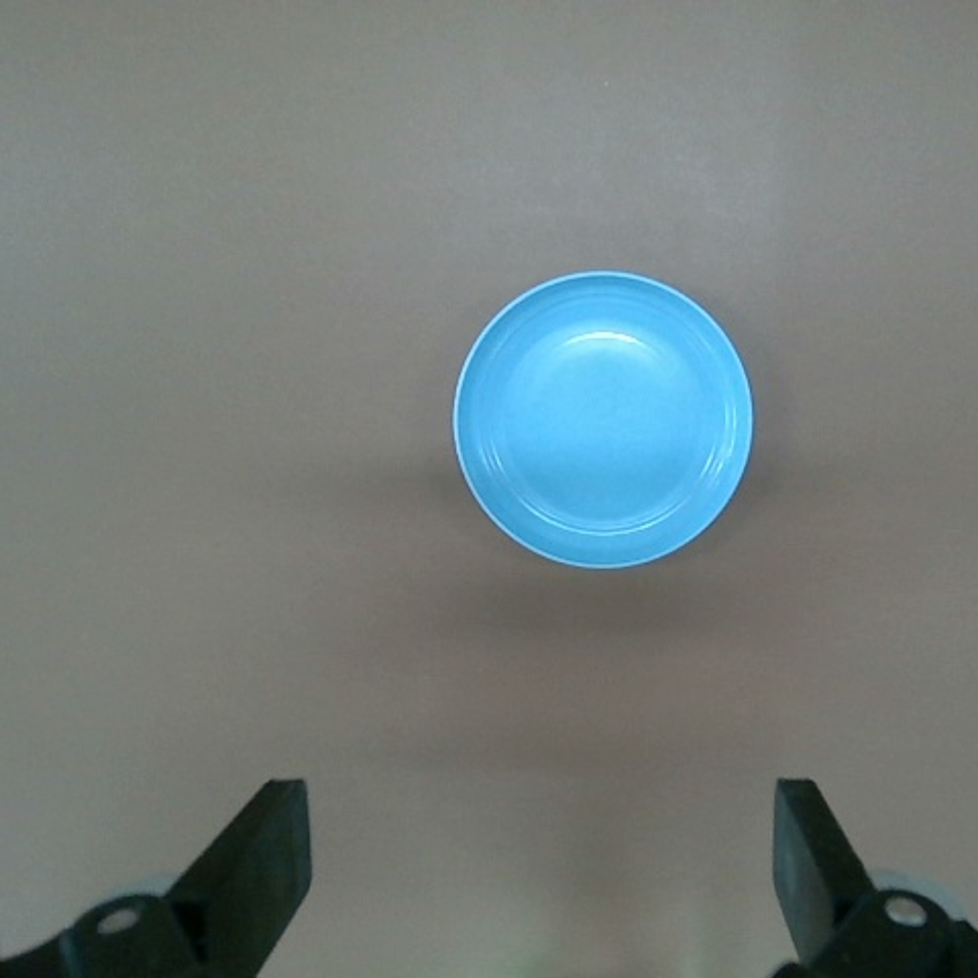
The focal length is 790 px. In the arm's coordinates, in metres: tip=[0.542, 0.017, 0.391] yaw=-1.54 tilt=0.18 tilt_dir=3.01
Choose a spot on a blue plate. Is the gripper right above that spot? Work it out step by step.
Blue plate: pixel (602, 396)
Going straight down, the gripper lands at: (594, 437)
Offset right in the picture ~ 0.006 m
Offset up in the picture ~ 0.029 m
Picture right, in the arm's axes = (cos(yaw), sin(yaw)) = (cos(-1.54), sin(-1.54)) = (0.031, -1.000)
Picture up, in the arm's axes = (-sin(yaw), cos(yaw)) = (1.000, 0.031)
Move = offset right * picture right + offset up * picture up = 0.006 * (0.031, -1.000) + 0.029 * (1.000, 0.031) = (0.029, -0.005) m
Goal = tip + move = (0.542, 0.017) + (0.029, -0.005) = (0.571, 0.012) m
Distance to move = sqrt(0.029**2 + (-0.005)**2) = 0.029 m
Lined up (within 0.02 m)? 0.029 >= 0.02, so no
